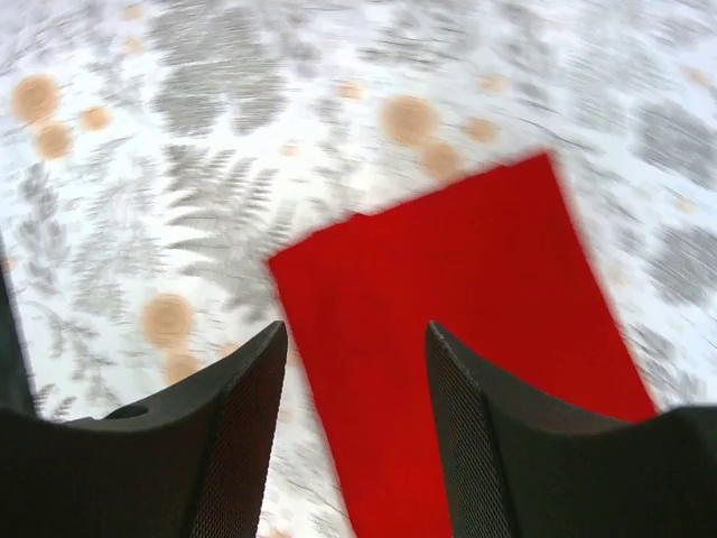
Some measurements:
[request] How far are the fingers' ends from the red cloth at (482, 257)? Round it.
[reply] around 7 in
